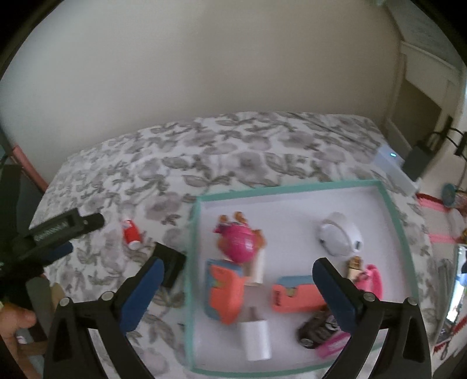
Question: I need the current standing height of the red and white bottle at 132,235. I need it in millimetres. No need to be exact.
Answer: 19

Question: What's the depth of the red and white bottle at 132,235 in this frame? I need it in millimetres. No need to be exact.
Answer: 249

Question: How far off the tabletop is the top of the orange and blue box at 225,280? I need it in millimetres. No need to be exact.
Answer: 60

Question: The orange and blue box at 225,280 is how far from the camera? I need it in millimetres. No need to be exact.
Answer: 160

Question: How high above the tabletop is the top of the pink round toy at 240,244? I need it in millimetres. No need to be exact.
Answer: 68

